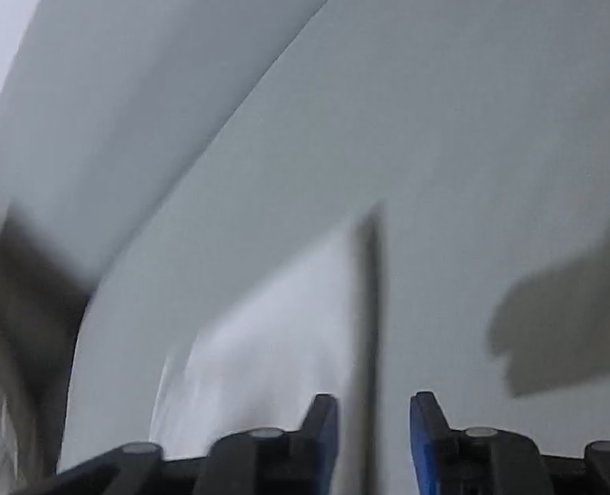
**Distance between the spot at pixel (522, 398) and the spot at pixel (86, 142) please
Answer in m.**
about 0.619 meters

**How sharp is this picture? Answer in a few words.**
Blurry and fairly dim.

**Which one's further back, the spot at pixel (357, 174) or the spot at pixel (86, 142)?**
the spot at pixel (86, 142)

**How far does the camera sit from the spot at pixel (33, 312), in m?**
about 0.826 meters

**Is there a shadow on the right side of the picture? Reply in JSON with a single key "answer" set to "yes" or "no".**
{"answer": "yes"}

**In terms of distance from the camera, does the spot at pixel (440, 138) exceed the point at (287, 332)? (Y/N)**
N

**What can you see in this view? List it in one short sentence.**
There are two dark gripper jaws, a white cloth-like item with a dark edge, a large pale grey surface, a shadow, and something brownish at the left edge.

